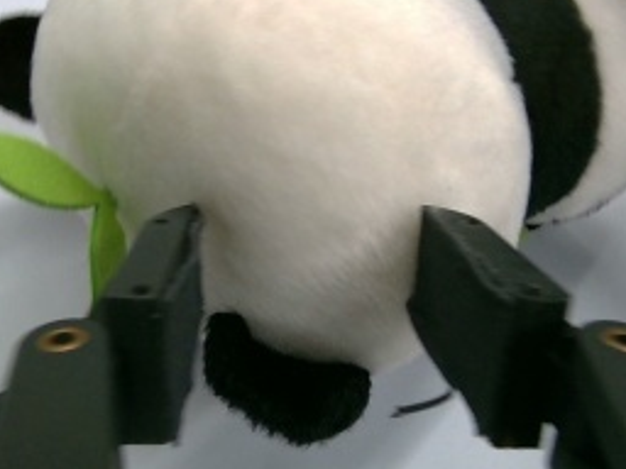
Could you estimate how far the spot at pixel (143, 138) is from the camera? 106 mm.
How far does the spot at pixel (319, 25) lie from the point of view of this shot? 105 mm.
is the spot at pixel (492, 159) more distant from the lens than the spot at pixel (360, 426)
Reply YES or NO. NO.
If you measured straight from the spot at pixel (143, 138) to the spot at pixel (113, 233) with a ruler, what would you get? 26 mm.
